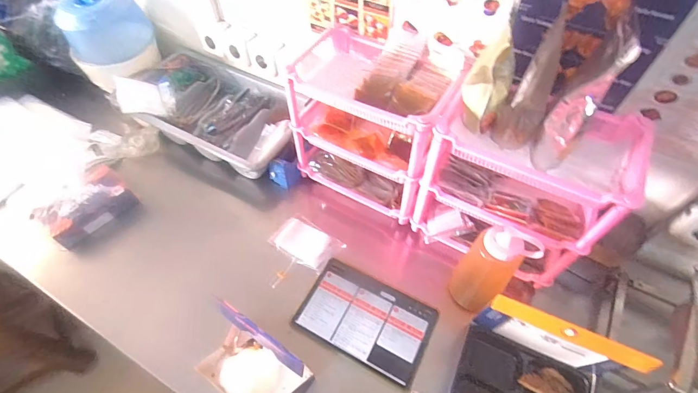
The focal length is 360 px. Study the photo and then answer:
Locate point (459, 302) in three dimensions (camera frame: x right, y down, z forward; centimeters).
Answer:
(22.3, 21.3, 73.1)

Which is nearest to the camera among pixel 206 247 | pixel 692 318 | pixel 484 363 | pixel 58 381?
pixel 692 318

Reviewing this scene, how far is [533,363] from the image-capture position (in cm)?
66.9

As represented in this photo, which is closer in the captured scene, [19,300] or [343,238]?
[343,238]

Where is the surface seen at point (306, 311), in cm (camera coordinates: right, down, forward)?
(-8.4, 23.0, 73.1)

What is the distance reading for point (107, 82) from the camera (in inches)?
40.19

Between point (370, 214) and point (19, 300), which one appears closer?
point (370, 214)

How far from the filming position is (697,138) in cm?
57.9

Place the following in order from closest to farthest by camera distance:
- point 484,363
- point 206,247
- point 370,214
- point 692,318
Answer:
point 692,318, point 484,363, point 206,247, point 370,214

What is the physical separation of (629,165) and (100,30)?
1163 mm

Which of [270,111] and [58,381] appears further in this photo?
[58,381]

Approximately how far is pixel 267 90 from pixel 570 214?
2.620 ft

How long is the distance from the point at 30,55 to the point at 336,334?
1.169m

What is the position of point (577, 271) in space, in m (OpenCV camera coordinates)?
(0.494, 0.162, 0.789)

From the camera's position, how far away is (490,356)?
71.7 cm

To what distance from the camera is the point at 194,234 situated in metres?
0.868

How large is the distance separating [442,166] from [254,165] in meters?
0.425

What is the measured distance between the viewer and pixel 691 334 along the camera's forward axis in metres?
0.491

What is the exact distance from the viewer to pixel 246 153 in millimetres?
944

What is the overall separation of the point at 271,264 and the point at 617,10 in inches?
29.01

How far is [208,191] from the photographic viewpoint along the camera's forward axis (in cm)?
91.7

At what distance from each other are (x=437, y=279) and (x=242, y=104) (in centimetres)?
68.6

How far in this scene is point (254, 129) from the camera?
954 millimetres
